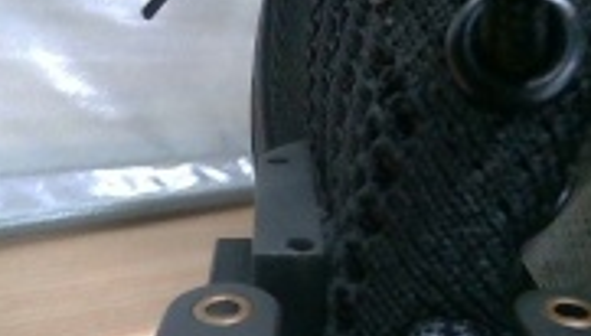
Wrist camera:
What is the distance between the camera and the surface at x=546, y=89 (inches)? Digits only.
2.6
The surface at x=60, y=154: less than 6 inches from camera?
No
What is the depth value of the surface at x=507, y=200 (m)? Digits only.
0.069
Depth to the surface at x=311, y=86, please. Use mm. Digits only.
106
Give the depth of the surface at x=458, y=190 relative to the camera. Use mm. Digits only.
69
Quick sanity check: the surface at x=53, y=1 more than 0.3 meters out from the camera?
Yes
